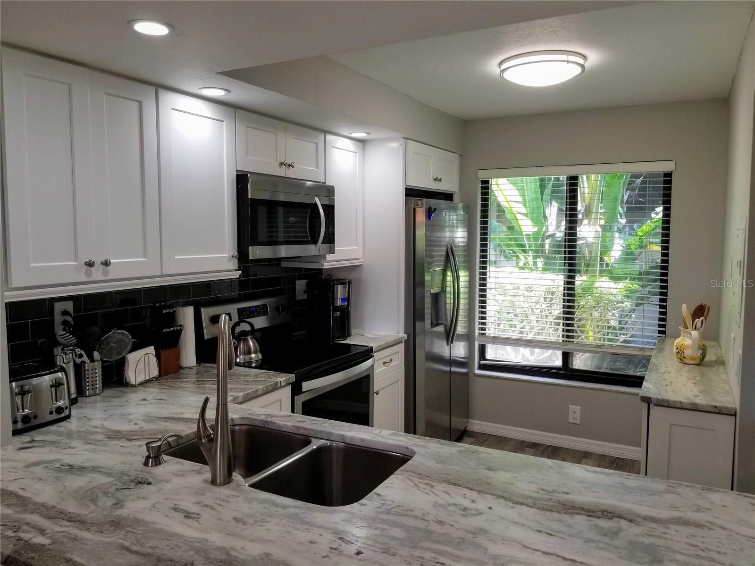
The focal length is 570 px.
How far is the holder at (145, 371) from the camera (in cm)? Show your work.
Edges: (135, 352), (135, 386)
Actual span ≈ 15.2 cm
Span in pixels = 386 − 352 = 34 px
Depth = focal length × actual span / span in pixels = 570 × 15.2 / 34 = 254.8 cm
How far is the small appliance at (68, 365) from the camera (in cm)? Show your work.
Edges: (66, 346), (72, 404)
Actual span ≈ 22.4 cm
Span in pixels = √((72 − 66)² + (404 − 346)²) = 58 px
Depth = focal length × actual span / span in pixels = 570 × 22.4 / 58 = 220.1 cm
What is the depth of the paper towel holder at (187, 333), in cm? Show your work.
Edges: (184, 306), (187, 368)
Actual span ≈ 31.0 cm
Span in pixels = √((187 − 184)² + (368 − 306)²) = 62 px
Depth = focal length × actual span / span in pixels = 570 × 31.0 / 62 = 285.0 cm
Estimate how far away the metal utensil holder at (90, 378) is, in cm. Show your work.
Edges: (90, 361), (90, 396)
Actual span ≈ 14.4 cm
Span in pixels = 396 − 361 = 35 px
Depth = focal length × actual span / span in pixels = 570 × 14.4 / 35 = 234.5 cm
